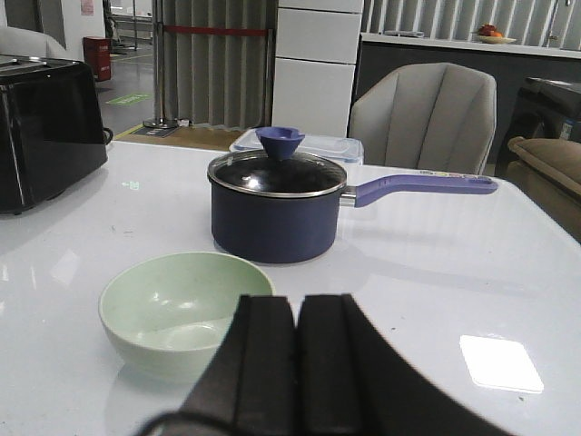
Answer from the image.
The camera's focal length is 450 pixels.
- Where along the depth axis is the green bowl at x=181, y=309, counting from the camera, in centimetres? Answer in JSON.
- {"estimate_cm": 43.1}
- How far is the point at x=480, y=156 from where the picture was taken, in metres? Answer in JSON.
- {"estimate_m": 1.410}
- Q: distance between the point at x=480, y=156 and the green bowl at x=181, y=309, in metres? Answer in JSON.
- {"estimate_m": 1.235}
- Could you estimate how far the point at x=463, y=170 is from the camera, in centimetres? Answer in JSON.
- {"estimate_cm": 146.5}
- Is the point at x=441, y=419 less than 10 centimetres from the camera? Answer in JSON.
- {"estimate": true}
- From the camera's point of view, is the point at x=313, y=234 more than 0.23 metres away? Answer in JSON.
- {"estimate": true}
